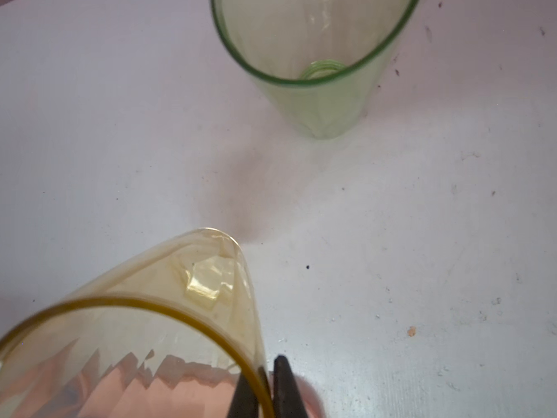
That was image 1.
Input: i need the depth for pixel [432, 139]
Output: About 22.8 cm.
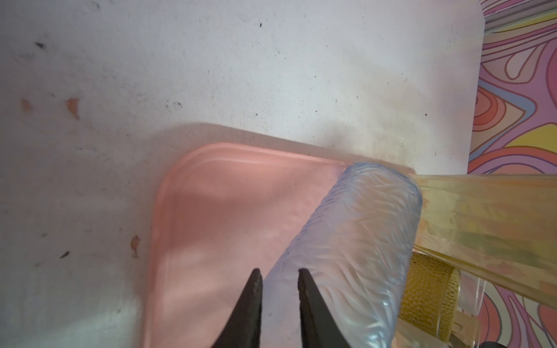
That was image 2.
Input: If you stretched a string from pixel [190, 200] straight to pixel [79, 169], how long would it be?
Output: About 4.6 cm.
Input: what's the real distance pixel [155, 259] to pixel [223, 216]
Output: About 3.9 cm.
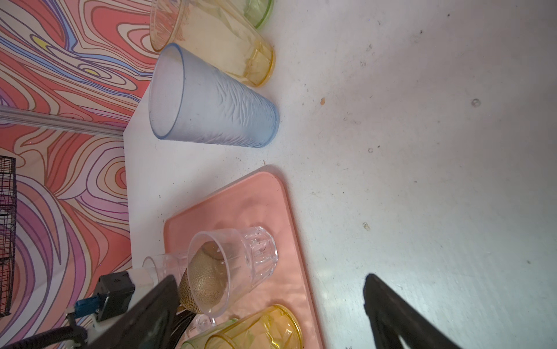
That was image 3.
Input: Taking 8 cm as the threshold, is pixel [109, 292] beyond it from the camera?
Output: Yep.
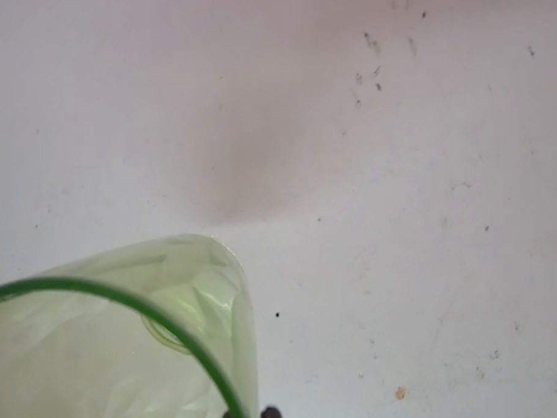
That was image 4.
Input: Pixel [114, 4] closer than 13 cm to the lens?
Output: Nope.
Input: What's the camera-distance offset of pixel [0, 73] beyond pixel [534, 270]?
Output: About 5.9 cm.
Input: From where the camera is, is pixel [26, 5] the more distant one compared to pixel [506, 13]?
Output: Yep.
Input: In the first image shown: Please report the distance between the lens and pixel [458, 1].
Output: About 22.5 cm.
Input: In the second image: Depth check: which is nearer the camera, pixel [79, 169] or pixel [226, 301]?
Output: Pixel [79, 169].
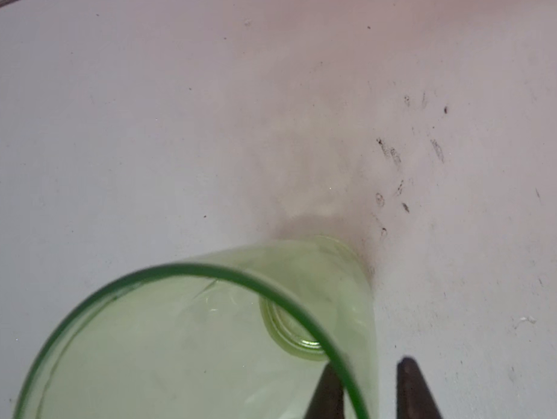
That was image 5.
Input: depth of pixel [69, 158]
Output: About 27.5 cm.
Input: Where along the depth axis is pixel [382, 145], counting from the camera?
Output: About 21.7 cm.
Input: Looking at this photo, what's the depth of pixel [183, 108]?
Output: About 25.1 cm.
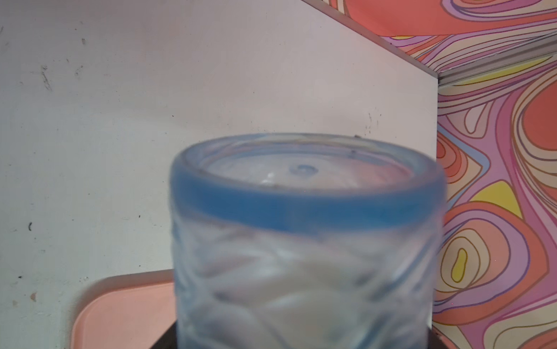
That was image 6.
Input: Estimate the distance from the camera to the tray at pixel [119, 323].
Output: About 28.0 cm.
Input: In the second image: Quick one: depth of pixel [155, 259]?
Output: About 10.0 cm.
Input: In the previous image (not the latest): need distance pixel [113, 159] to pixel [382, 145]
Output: About 16.1 cm.
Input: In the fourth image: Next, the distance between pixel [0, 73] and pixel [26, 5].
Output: About 5.9 cm.
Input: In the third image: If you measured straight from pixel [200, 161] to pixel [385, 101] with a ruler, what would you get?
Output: About 33.3 cm.
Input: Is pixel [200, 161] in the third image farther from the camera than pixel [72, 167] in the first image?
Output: Yep.
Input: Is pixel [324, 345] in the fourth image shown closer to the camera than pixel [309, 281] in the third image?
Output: Nope.
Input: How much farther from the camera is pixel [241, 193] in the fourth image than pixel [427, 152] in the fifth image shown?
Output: 9.2 cm.
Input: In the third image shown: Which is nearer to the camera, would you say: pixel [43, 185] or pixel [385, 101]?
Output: Pixel [385, 101].
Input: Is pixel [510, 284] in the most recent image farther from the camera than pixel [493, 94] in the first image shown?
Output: Yep.
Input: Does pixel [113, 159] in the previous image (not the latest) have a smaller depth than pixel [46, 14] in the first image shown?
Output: Yep.
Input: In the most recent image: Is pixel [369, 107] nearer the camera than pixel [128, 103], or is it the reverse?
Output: Pixel [128, 103].
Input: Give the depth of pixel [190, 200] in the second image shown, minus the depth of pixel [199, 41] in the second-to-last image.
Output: -13.9 cm.
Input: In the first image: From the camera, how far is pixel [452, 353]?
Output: About 22.3 cm.
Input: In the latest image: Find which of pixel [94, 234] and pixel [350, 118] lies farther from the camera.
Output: Pixel [350, 118].
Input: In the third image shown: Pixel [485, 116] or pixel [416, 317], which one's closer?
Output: Pixel [416, 317].
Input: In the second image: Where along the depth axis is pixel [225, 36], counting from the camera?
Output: About 11.4 cm.
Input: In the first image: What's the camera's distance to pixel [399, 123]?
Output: About 23.3 cm.
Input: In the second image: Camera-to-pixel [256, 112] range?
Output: About 13.0 cm.
